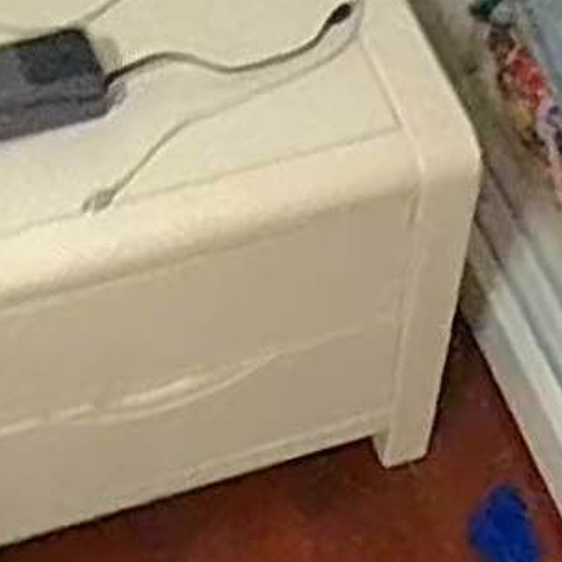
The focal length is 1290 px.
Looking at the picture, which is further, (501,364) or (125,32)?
(501,364)

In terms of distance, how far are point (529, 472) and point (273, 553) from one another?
0.30 m

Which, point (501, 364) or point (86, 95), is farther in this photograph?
point (501, 364)

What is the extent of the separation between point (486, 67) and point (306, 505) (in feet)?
1.97

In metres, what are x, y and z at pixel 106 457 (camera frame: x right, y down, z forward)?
(-0.185, 0.187, 1.353)

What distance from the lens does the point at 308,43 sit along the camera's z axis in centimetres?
108.0

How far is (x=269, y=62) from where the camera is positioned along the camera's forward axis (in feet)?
3.52

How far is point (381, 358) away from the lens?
1383mm

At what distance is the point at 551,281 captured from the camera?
146.2cm

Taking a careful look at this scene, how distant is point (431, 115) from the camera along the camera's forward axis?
1.04 m

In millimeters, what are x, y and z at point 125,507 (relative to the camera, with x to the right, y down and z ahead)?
(-166, 241, 1353)

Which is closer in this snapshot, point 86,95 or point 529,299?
point 86,95

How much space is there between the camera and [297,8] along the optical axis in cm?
109.1

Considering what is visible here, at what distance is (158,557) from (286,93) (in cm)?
54.8

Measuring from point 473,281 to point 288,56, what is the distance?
51.0cm

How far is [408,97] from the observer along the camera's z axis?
1047 millimetres

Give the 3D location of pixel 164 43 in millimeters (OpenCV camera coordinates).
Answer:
(-96, -194, 1071)

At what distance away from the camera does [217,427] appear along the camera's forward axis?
4.566ft

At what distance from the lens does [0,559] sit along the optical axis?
1.31 meters

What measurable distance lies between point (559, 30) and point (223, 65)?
56.1 centimetres

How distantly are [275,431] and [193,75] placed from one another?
19.09 inches
